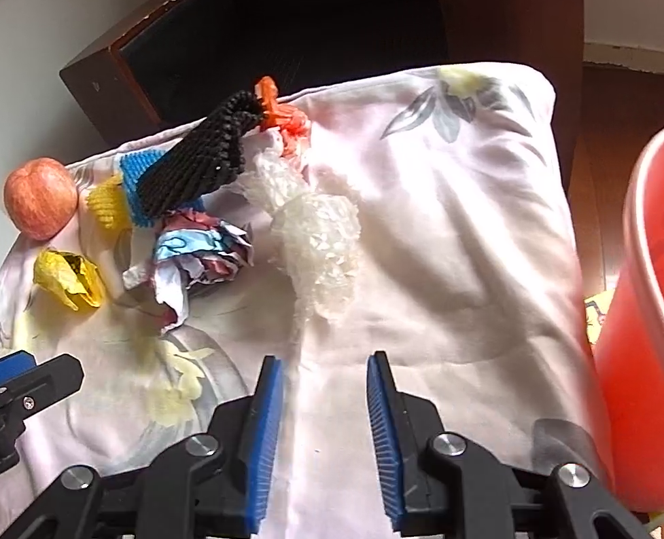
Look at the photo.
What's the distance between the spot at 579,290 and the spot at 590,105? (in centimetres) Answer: 104.2 centimetres.
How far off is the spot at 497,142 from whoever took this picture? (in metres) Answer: 0.239 metres.
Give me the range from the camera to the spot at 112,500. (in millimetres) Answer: 65 millimetres.
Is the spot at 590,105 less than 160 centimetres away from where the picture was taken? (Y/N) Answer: Y.
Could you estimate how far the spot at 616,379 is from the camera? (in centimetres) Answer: 16.3 centimetres.
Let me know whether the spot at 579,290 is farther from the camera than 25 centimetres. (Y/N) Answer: N.
